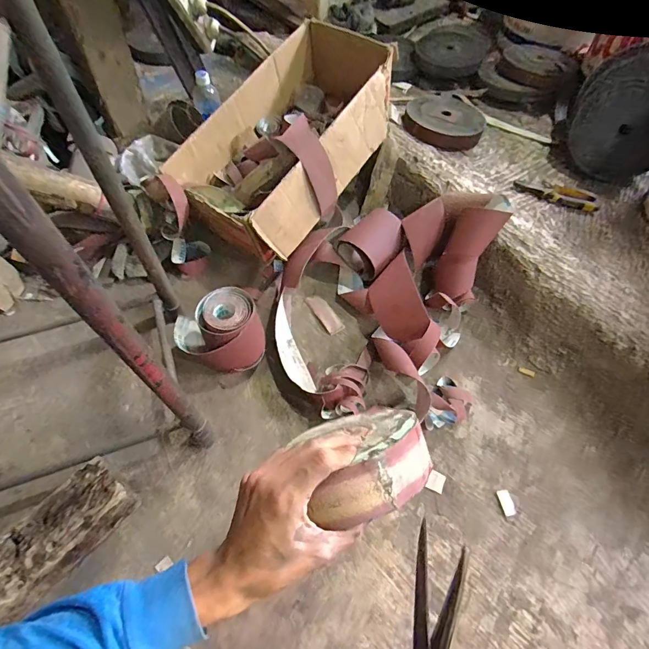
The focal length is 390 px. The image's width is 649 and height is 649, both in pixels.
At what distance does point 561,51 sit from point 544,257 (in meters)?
0.816

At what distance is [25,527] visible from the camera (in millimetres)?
473

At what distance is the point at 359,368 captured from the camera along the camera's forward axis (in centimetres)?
65.9

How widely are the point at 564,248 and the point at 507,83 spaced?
0.637 m

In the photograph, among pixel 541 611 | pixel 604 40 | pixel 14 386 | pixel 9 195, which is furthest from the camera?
pixel 604 40

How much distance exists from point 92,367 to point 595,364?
0.854 m

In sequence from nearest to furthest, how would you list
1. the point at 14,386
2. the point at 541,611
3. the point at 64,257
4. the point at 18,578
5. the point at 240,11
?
the point at 64,257 → the point at 18,578 → the point at 541,611 → the point at 14,386 → the point at 240,11

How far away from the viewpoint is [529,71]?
106.2cm

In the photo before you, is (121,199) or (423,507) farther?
(423,507)

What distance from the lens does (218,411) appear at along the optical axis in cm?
64.4

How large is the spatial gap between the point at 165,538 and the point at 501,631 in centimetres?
46.1

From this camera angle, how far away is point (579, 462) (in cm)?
61.3

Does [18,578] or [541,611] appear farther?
[541,611]

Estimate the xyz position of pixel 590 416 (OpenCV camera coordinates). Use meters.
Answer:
(0.451, 0.155, 0.653)

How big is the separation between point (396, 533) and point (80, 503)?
426 mm

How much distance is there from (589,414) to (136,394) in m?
0.764

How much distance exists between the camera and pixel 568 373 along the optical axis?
0.680 metres

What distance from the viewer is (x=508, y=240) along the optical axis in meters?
0.728

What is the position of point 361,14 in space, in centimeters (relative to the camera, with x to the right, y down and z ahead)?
(11.9, -99.7, 123.9)

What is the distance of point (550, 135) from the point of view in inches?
39.39

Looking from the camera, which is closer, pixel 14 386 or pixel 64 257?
pixel 64 257

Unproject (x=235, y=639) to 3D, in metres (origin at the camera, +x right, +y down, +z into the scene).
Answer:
(-0.113, 0.399, 0.488)

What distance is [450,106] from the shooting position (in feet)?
3.255
